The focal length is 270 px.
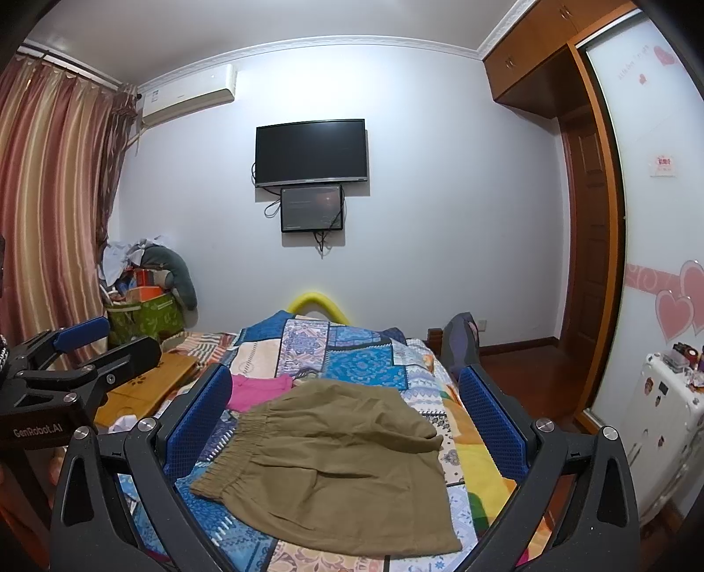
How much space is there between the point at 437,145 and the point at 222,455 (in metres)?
2.030

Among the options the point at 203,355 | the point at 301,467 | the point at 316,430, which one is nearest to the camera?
the point at 301,467

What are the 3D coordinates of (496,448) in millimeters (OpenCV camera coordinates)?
(57, 58, 76)

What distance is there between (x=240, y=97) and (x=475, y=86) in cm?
185.8

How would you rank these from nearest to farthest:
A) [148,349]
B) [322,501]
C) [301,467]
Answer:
[148,349] → [322,501] → [301,467]

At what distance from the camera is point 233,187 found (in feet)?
5.612

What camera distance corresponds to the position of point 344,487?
0.325 m

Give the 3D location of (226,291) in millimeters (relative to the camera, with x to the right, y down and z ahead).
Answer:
(-848, -2, 1849)

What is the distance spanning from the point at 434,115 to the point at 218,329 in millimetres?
2275

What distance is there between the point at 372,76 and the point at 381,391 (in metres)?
2.053

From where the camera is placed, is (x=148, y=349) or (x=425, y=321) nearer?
(x=148, y=349)

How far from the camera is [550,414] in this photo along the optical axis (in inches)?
44.38

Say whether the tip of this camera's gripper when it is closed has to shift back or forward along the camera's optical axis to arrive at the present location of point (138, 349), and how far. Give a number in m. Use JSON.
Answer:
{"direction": "back", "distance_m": 0.019}

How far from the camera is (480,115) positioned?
1.576m

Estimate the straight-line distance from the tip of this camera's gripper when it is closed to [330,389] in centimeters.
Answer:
46.8

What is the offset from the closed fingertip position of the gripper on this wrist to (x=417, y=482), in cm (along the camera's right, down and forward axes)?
(11.9, 27.3, 22.2)

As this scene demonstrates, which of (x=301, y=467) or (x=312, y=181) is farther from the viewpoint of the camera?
(x=312, y=181)

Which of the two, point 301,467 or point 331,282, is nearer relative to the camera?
point 301,467

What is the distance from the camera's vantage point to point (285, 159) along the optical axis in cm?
160.4

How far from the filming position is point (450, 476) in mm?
367

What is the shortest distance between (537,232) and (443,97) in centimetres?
130.2

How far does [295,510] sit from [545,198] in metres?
2.510

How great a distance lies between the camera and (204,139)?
1.632 m

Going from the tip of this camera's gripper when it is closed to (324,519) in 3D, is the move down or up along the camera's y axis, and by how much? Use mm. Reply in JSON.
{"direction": "down", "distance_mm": 256}

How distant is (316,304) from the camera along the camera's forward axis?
1.850 metres

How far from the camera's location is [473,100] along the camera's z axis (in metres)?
1.550

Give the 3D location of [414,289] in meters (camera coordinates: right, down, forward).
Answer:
(0.498, -0.017, 1.857)
